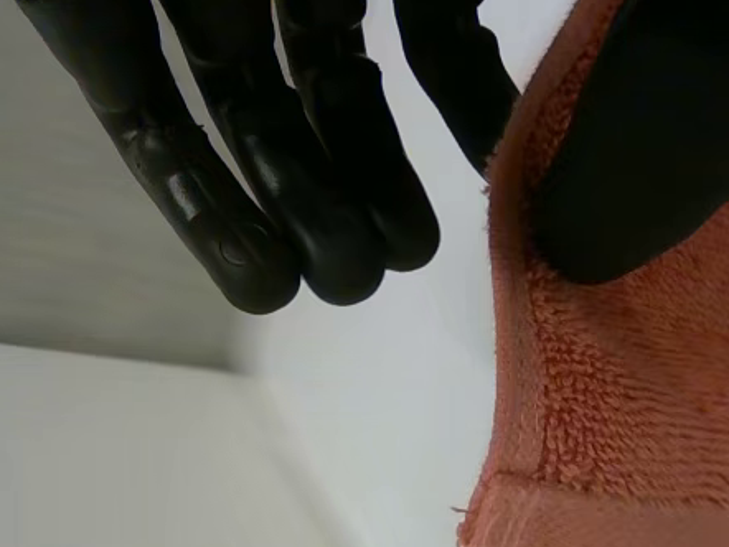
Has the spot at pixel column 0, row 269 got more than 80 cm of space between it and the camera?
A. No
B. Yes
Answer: A
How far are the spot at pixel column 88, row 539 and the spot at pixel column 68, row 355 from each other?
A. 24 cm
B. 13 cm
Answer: A
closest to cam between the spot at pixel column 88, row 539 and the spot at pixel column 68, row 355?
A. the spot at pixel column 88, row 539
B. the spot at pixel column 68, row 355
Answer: A
